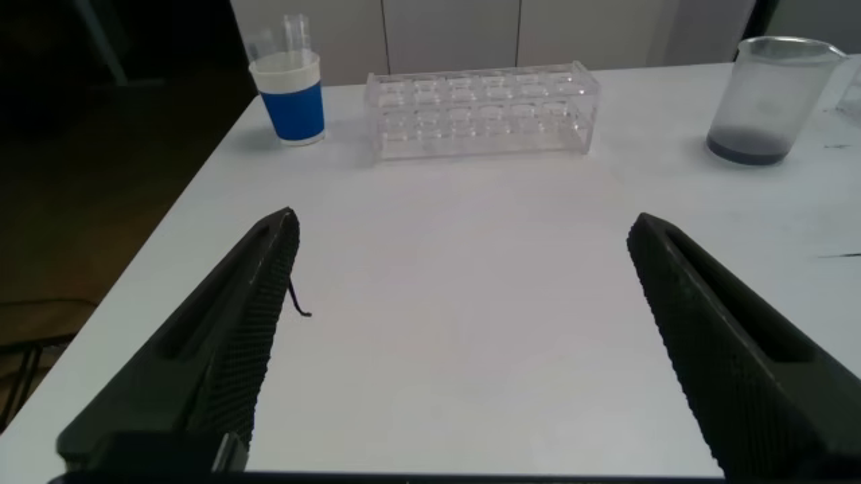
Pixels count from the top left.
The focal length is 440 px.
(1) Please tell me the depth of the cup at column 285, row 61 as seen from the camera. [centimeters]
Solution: Estimated at 49.3cm.
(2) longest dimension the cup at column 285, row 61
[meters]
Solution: About 0.122m.
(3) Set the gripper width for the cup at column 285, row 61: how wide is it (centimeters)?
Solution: Somewhere near 7.0cm.
